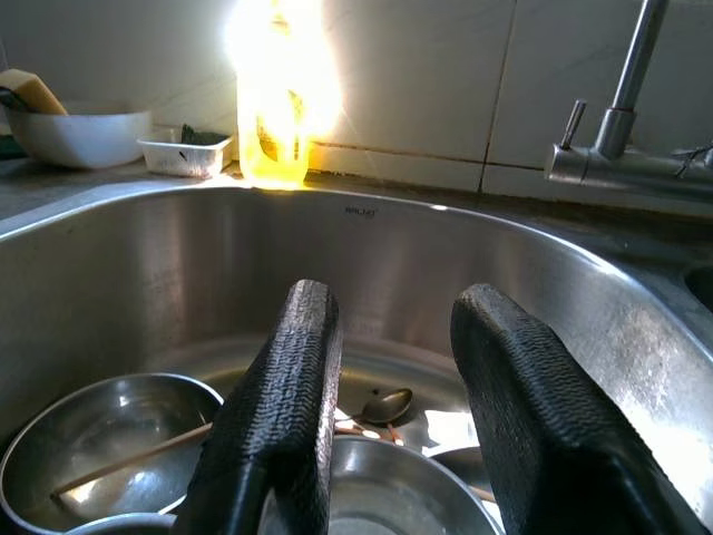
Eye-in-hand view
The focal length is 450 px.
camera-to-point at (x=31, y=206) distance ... 14.3 inches
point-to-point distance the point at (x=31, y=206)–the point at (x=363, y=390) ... 13.6 inches
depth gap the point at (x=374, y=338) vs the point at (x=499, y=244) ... 3.1 inches
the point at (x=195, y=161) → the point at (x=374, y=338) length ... 10.7 inches
